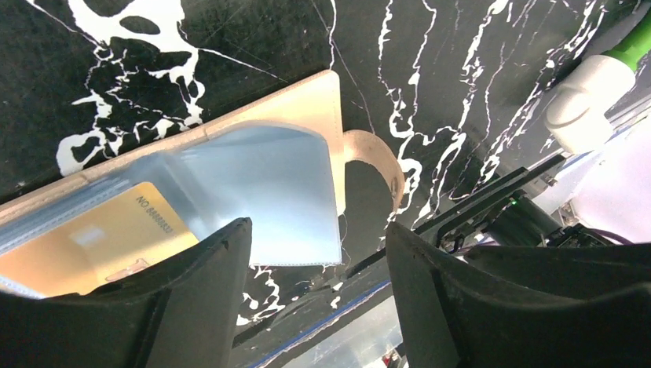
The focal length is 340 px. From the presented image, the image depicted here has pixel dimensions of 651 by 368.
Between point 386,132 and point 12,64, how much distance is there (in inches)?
6.22

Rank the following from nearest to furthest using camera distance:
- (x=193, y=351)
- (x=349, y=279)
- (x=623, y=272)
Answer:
(x=193, y=351), (x=623, y=272), (x=349, y=279)

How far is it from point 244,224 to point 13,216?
0.249ft

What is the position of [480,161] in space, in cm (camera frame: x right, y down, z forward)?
(13.4, -2.0, 29.4)

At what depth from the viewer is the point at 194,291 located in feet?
0.277

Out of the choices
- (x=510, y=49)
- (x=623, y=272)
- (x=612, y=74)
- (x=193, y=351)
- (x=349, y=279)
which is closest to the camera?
(x=193, y=351)

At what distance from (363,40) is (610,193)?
65.5 cm

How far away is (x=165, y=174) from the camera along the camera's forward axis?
0.401 ft

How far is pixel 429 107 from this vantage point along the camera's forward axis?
200mm

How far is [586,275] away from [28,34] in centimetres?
18.8

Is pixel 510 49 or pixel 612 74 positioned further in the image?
pixel 612 74

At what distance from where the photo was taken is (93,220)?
0.379 ft

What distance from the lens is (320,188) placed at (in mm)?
139

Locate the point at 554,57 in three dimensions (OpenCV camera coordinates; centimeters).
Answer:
(16.1, -8.9, 23.9)

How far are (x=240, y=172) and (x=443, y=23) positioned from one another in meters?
0.116

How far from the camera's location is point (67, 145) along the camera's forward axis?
0.350 feet

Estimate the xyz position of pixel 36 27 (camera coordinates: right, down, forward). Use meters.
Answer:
(-0.073, -0.040, 0.084)

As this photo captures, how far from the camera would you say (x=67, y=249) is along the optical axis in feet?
0.385

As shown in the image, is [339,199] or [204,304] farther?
[339,199]

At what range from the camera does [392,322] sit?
0.546m

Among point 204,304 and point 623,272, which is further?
point 623,272

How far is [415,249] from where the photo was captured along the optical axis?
10.7 centimetres

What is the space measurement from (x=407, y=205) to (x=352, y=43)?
165mm
